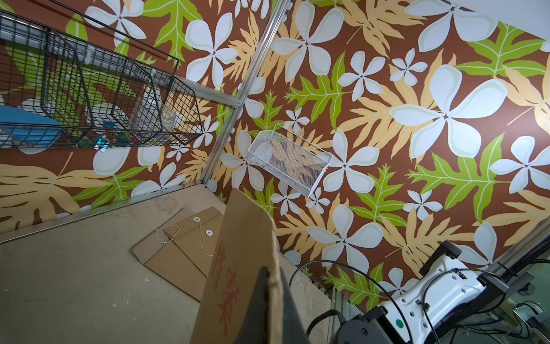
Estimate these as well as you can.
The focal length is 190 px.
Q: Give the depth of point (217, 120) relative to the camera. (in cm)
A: about 81.2 cm
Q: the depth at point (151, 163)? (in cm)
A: about 64.3 cm
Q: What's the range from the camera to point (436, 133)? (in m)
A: about 0.596 m
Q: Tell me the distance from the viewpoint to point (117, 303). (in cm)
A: about 39.5 cm
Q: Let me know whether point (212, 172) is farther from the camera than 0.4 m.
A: yes
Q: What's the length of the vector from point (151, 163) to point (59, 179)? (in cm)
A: about 22.2 cm
